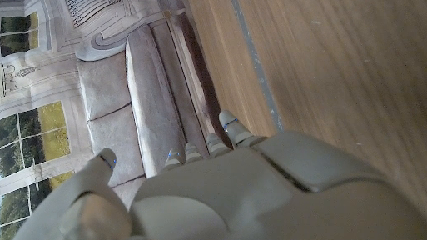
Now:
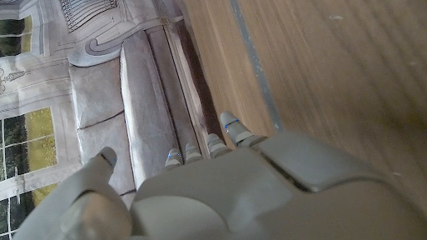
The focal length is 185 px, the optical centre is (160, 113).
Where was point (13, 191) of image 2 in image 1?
[32, 179]
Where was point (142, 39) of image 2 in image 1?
[146, 33]
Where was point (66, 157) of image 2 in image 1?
[78, 147]
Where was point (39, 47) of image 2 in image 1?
[47, 43]
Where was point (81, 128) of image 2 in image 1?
[91, 120]
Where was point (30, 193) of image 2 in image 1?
[47, 181]
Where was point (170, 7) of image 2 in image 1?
[172, 0]
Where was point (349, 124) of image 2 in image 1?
[327, 107]
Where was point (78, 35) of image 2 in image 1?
[84, 30]
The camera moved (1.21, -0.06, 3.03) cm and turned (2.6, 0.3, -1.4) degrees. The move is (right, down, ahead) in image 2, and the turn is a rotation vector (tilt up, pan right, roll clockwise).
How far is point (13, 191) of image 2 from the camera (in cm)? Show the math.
In image 1: (32, 179)
Lens distortion: small, but non-square pixels can throw off triangulation
Depth by eye ~ 46.3 cm
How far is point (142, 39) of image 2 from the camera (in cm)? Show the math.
In image 1: (146, 33)
Lens distortion: small, but non-square pixels can throw off triangulation
Depth by eye ~ 52.9 cm
